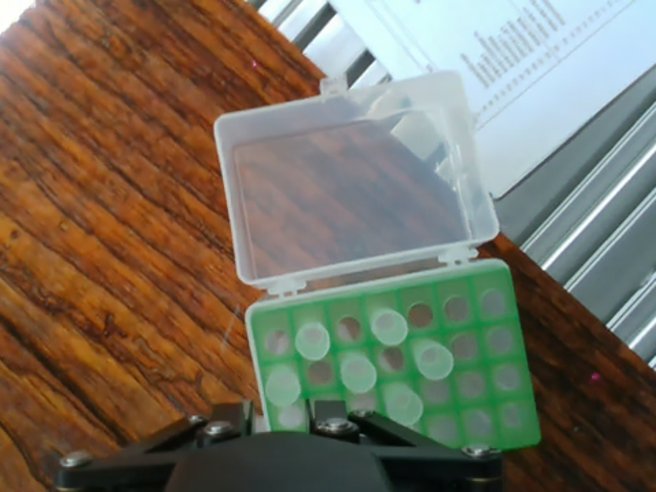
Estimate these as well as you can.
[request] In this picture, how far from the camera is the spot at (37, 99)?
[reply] Seen from the camera, the spot at (37, 99) lies at a depth of 15.9 inches.
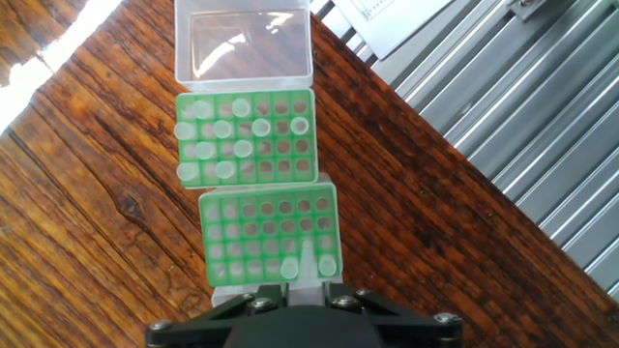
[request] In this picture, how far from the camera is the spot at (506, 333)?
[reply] Seen from the camera, the spot at (506, 333) lies at a depth of 21.0 inches.
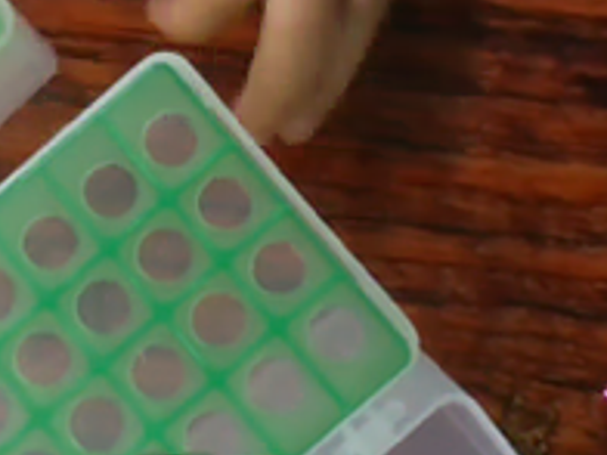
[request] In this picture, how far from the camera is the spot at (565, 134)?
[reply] Seen from the camera, the spot at (565, 134) lies at a depth of 17.1 inches.
